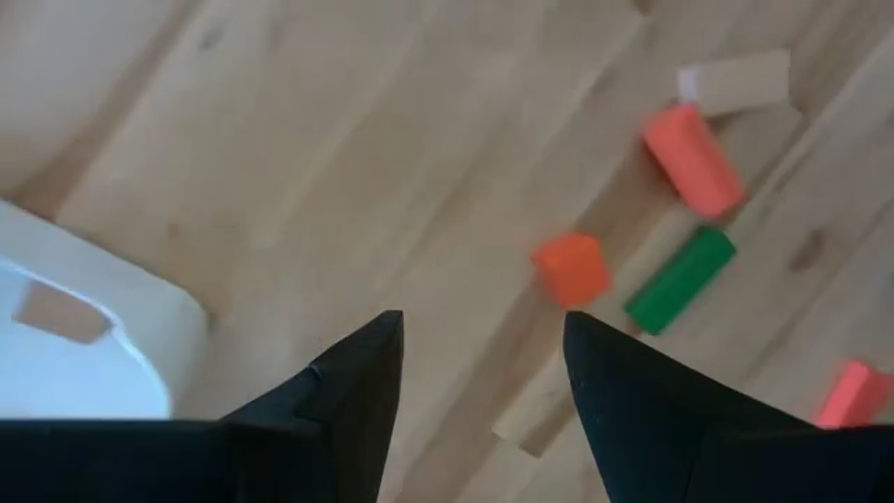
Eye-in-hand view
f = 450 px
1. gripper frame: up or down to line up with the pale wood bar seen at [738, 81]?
Up.
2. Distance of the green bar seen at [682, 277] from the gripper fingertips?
Approximately 21.2 cm.
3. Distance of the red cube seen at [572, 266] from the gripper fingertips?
Approximately 14.7 cm.
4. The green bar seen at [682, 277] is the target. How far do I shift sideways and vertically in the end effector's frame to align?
Right 13.1 cm, then down 5.1 cm.
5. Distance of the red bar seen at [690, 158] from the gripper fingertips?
Approximately 19.9 cm.
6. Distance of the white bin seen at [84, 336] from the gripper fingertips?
Approximately 20.9 cm.
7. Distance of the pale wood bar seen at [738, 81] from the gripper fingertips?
Approximately 24.1 cm.
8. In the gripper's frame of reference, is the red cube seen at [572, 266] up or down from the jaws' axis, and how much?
Down 3.3 cm.
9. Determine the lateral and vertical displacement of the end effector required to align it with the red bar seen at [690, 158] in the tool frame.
Right 12.2 cm, then up 2.1 cm.
